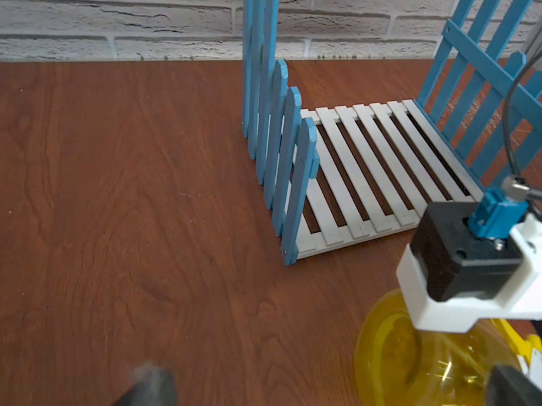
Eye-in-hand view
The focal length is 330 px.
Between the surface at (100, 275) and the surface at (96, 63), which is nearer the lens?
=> the surface at (100, 275)
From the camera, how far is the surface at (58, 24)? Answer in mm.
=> 521 mm
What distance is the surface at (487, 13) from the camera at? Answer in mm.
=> 371 mm
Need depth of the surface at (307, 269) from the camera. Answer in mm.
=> 346 mm
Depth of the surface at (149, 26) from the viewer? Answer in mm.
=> 543 mm
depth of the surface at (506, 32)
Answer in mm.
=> 344 mm
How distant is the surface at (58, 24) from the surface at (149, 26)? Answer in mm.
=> 112 mm
